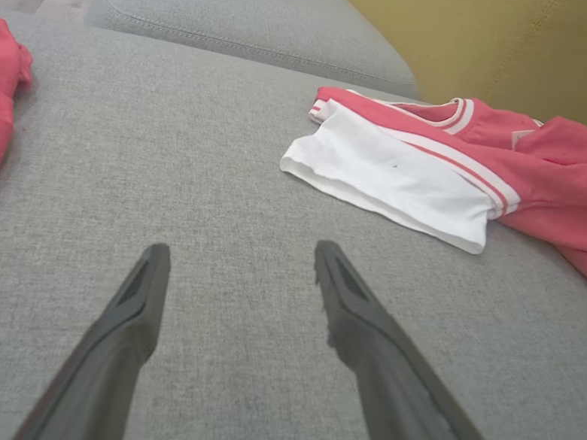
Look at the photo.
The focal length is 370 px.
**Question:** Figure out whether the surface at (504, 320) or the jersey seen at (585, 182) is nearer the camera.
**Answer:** The surface at (504, 320) sits closer.

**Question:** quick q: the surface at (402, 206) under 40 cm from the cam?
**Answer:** yes

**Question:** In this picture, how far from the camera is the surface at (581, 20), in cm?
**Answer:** Depth: 56.3 cm.

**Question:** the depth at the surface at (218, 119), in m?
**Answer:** The camera is 0.255 m from the surface at (218, 119).

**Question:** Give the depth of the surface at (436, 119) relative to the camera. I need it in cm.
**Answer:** About 35.4 cm from the camera.

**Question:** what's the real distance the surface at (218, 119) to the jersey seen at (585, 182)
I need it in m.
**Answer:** Just about 0.254 m.

